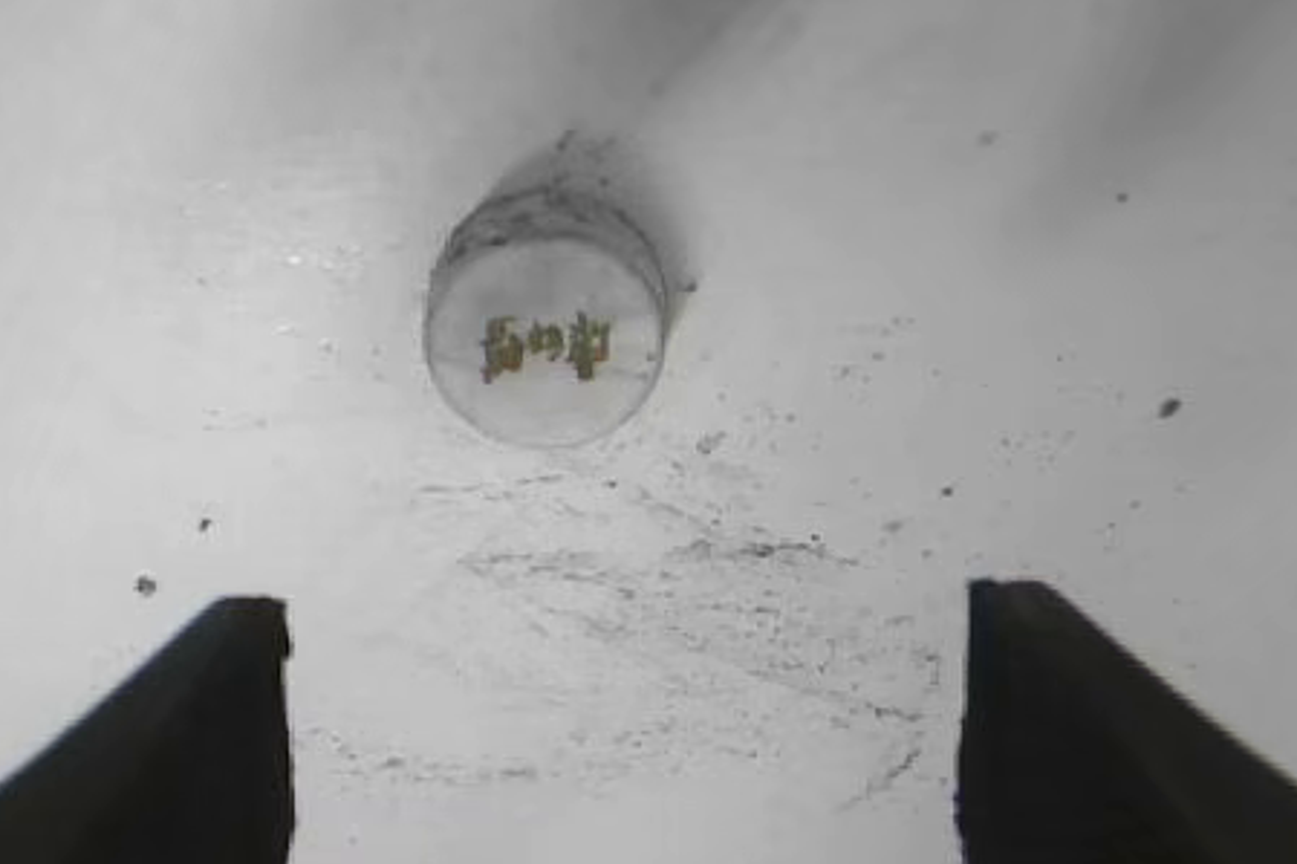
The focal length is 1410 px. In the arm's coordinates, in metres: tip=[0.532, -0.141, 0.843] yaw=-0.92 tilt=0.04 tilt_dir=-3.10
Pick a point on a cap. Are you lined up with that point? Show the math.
Cap: at (547, 322)
Where the gripper would land: (637, 404)
Gap right in the image ≈ -0.011 m
Gap up in the image ≈ 0.011 m
Image right, in the arm's axes = (cos(yaw), sin(yaw)) = (cos(-0.92), sin(-0.92)) = (0.606, -0.796)
Image up, in the arm's axes = (-sin(yaw), cos(yaw)) = (0.796, 0.606)
Move = gap right × image right + gap up × image up = -0.011 × (0.606, -0.796) + 0.011 × (0.796, 0.606) = (0.002, 0.015) m
Target = tip + move = (0.532, -0.141) + (0.002, 0.015) = (0.534, -0.126) m
Distance to move = √(0.002² + 0.015²) = 0.015 m
Lined up (within 0.02 m)? 0.015 < 0.02, so yes
